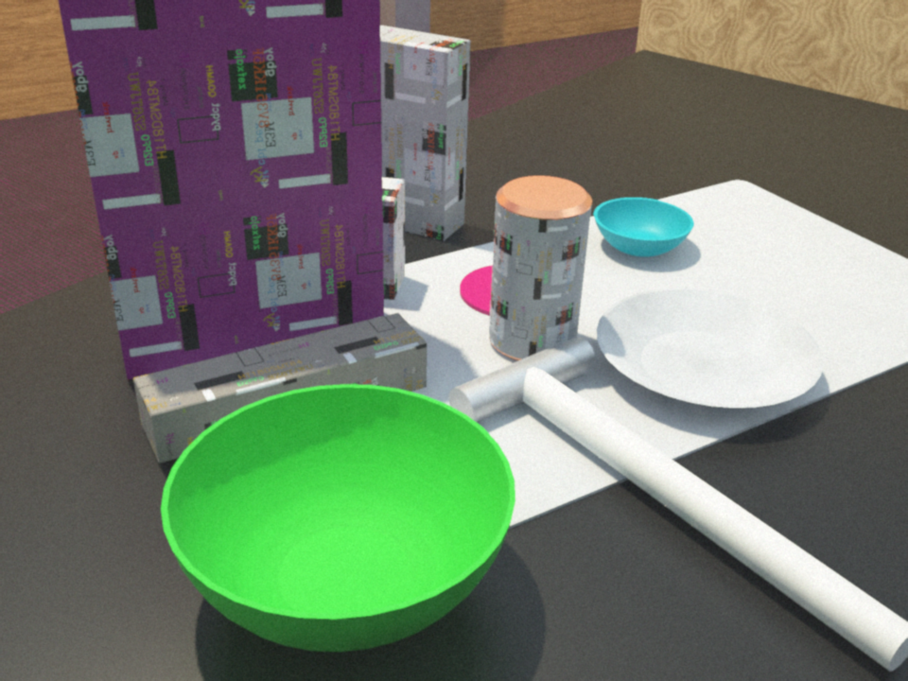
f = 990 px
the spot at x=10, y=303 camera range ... 2243mm
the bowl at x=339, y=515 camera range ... 572mm
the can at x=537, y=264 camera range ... 675mm
